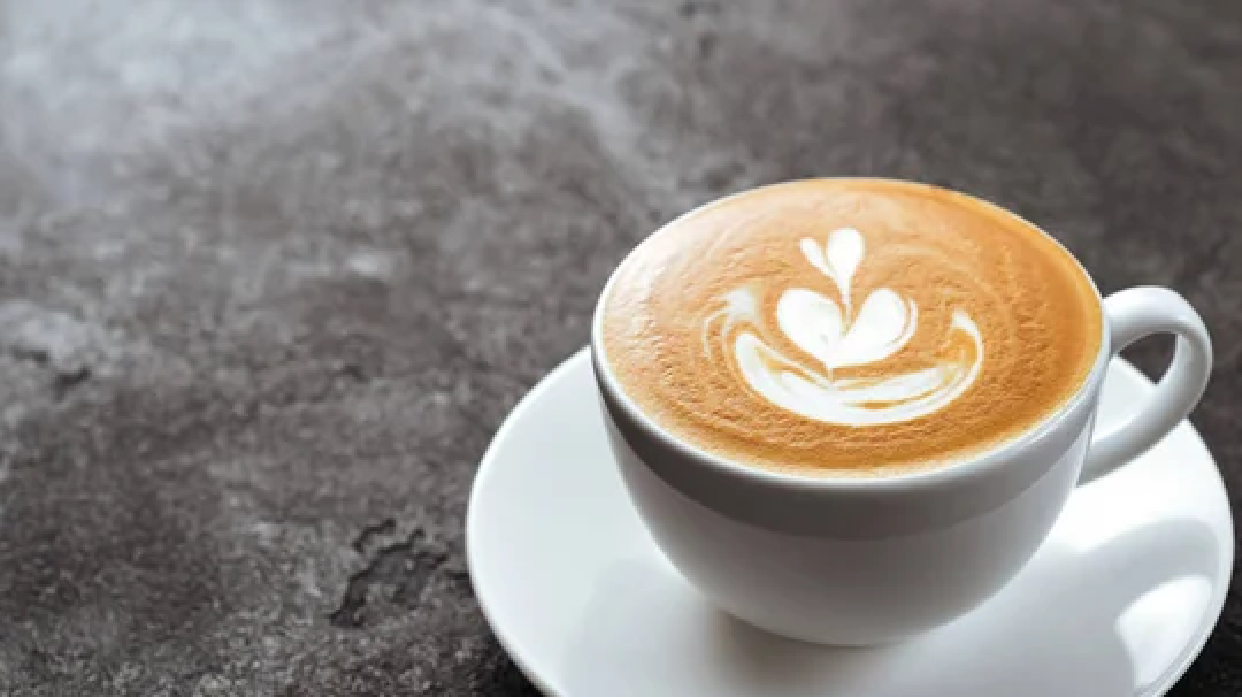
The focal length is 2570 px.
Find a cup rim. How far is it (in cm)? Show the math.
Location: (875, 479)
Edge pixels: (594, 369), (1095, 383)
Size in pixels = sqrt((1095 - 594)^2 + (383 - 369)^2) = 501 px
True size: about 9.4 cm
Distance = focal length * true size / size in pixels = 2570 * 9.4 / 501 = 48.2 cm
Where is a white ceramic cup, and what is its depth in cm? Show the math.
Location: (891, 521)
Edge pixels: (670, 557), (1199, 396)
Size in pixels = sqrt((1199 - 670)^2 + (557 - 396)^2) = 553 px
True size: about 10.6 cm
Distance = focal length * true size / size in pixels = 2570 * 10.6 / 553 = 49.3 cm
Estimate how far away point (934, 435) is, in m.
0.487
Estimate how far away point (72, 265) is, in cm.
68.5
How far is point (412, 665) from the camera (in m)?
0.549
